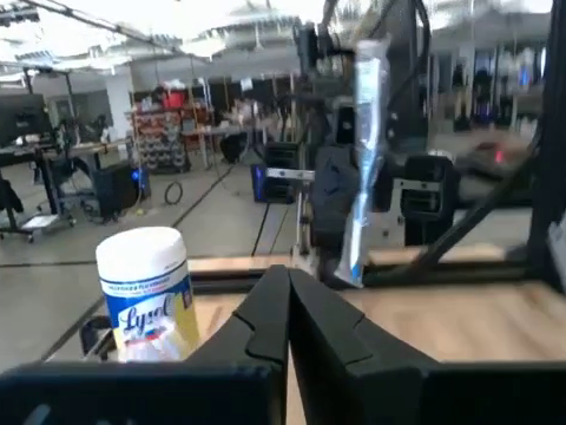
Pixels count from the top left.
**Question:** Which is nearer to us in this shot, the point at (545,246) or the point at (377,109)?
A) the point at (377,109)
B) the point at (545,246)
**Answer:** A

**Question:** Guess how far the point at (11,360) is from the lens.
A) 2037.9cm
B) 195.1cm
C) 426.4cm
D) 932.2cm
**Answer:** B

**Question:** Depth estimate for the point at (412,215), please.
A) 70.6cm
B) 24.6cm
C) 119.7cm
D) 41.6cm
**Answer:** D

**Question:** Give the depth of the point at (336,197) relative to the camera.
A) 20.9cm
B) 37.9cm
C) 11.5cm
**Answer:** B

